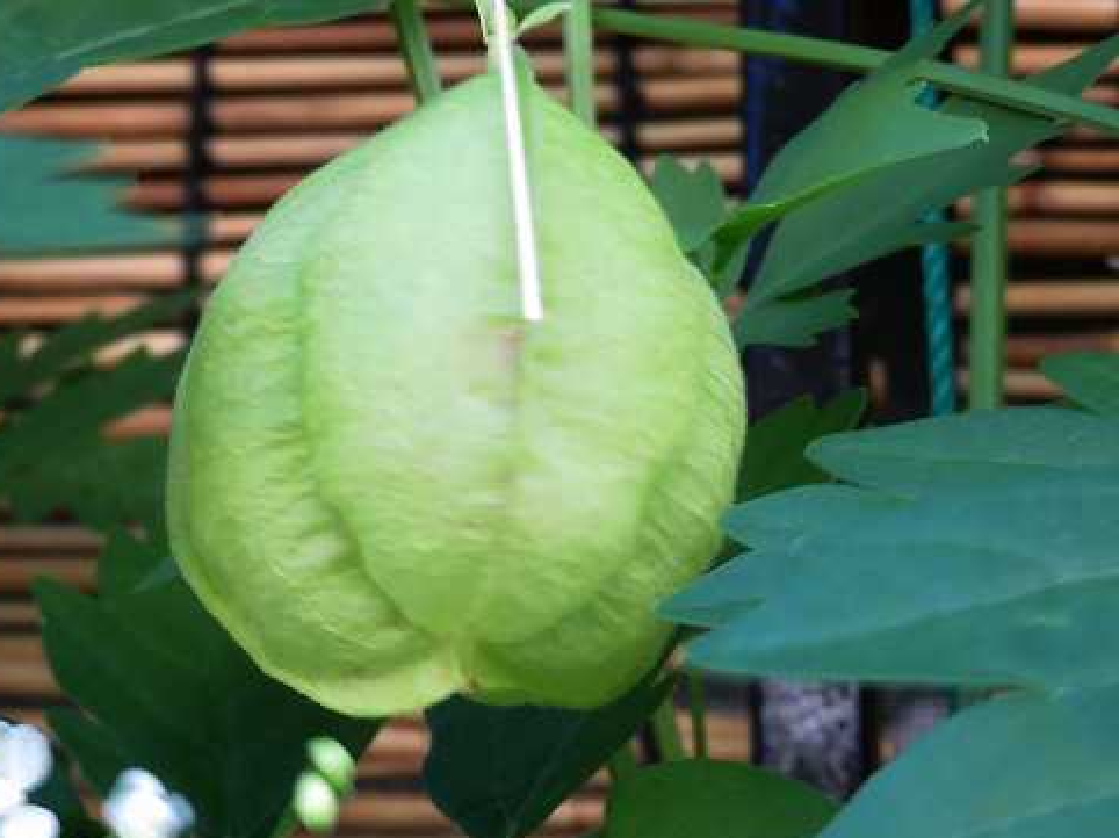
What gripper opening do I need for the balloon vine fruit? (in centimeters) Round it. Spell it out.
Answer: three centimetres
nearer the camera? the balloon vine fruit or the flower cluster
Answer: the balloon vine fruit
